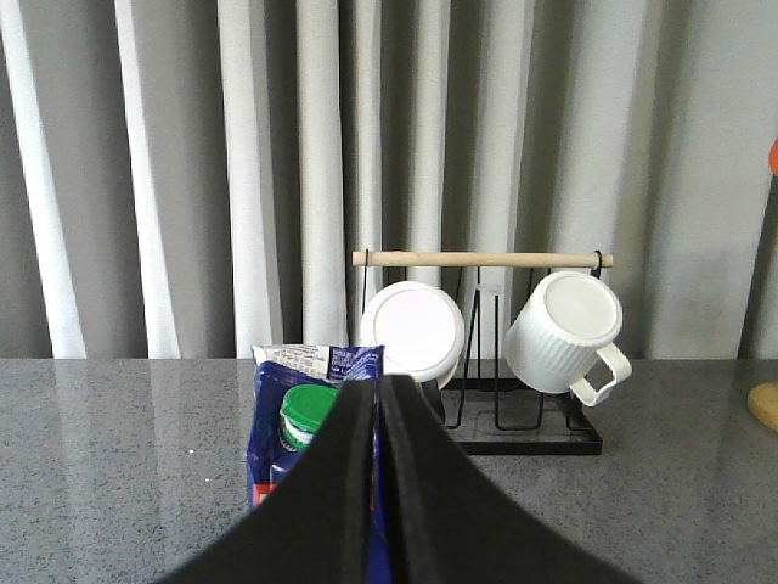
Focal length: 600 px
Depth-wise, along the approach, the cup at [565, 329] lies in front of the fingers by 344 mm.
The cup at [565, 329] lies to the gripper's right.
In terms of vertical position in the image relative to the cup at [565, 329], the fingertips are further down.
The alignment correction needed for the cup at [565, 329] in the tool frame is 150 mm to the right and 148 mm down.
